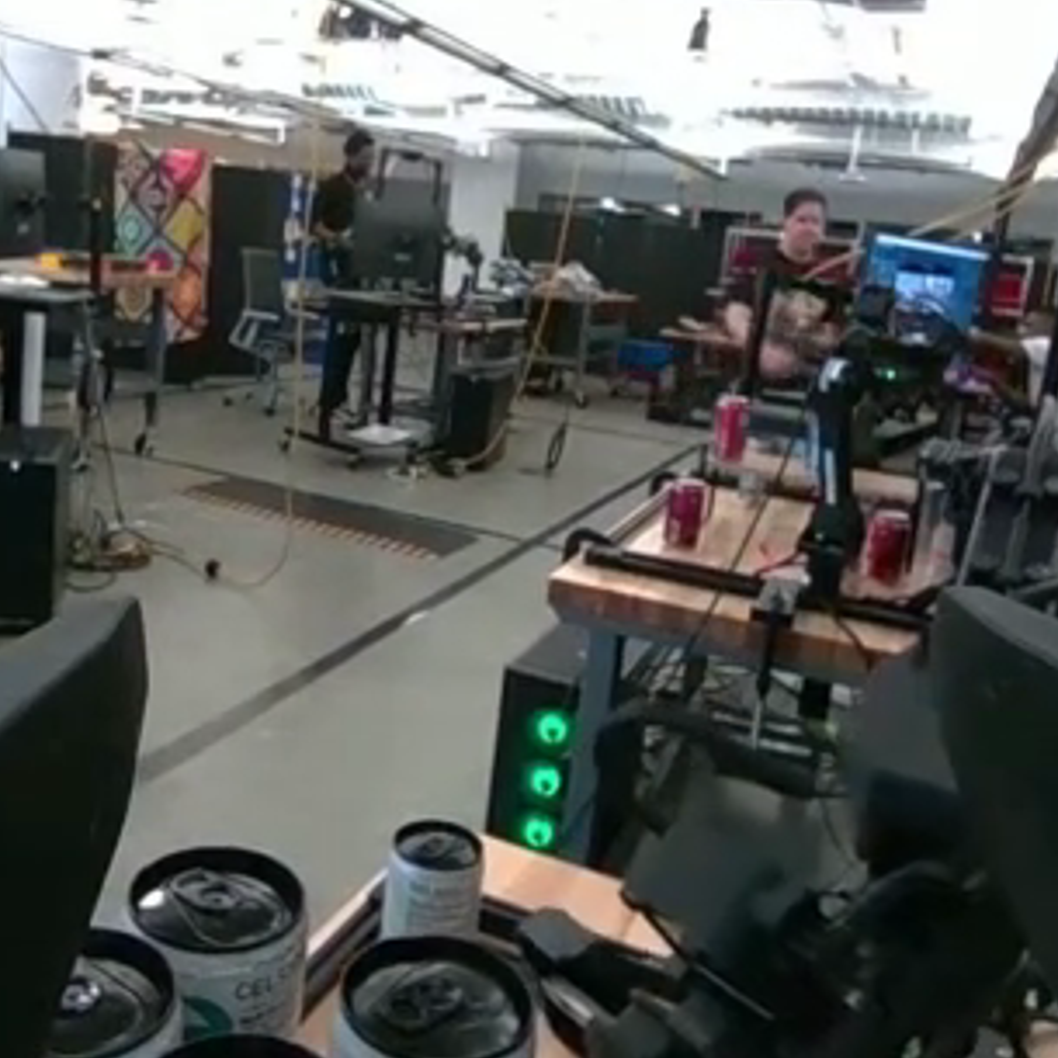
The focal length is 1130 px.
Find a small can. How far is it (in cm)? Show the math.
Position in the image: (435, 868)
Opposite edges: (386, 877), (480, 877)
Size in pixels = 480 − 386 = 94 px
Physical size ≈ 5.5 cm
Distance = focal length × physical size ÷ size in pixels = 1130 × 5.5 ÷ 94 = 66.1 cm
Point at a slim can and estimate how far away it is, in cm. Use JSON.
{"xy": [688, 497], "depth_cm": 215.8}
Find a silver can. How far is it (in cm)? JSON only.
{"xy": [140, 1018], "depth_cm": 28.9}
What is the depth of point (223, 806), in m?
2.705
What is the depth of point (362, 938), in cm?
80.8
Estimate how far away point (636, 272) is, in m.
5.977
